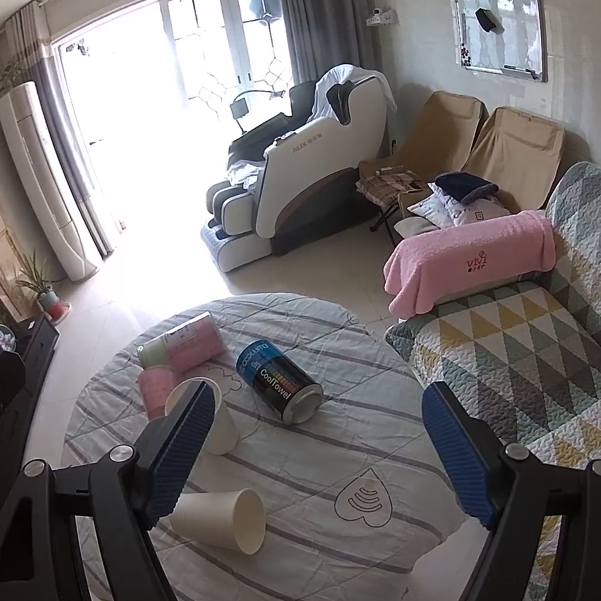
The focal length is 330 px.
required jaw opening for the blue-black CoolTowel can at pixel (267, 370)	6.0cm
approx. length of the blue-black CoolTowel can at pixel (267, 370)	12.4cm
distance camera to the pink towel at pixel (435, 265)	90.1cm
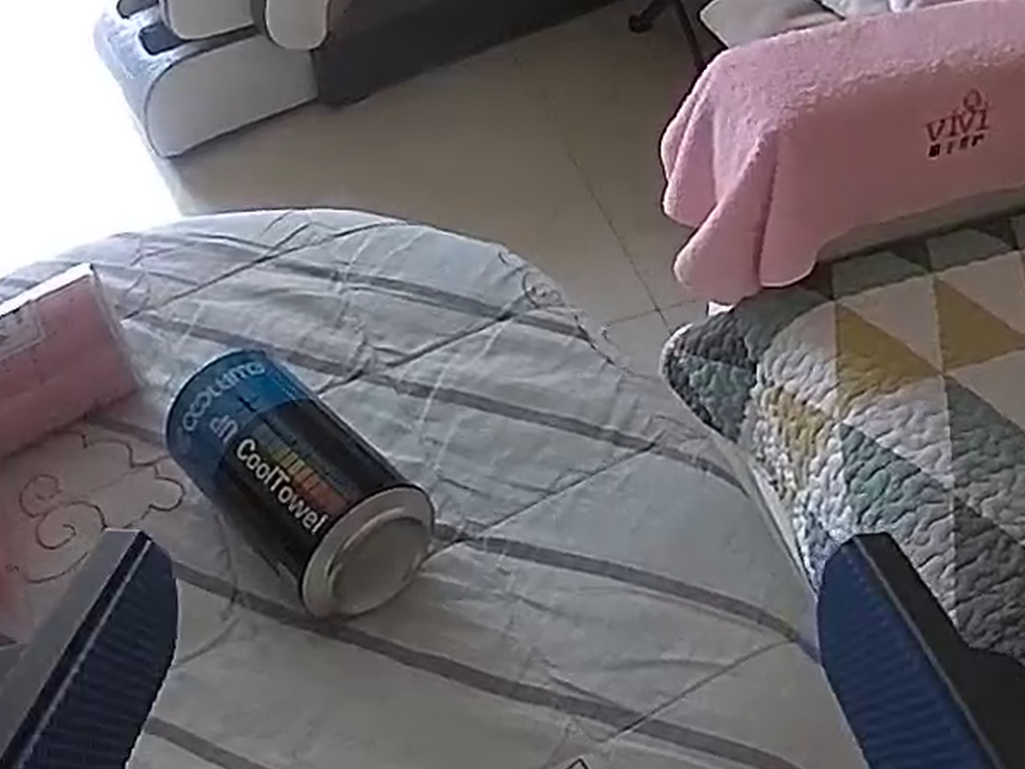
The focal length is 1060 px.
distance camera to the pink towel at pixel (810, 137)	90.5cm
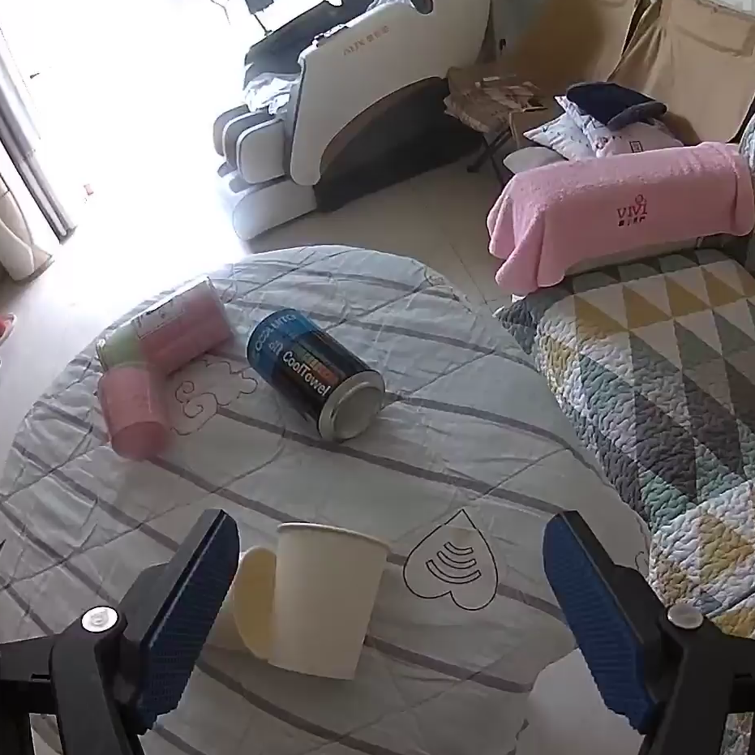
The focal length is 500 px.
distance camera to the blue-black CoolTowel can at pixel (296, 356)	38.1cm
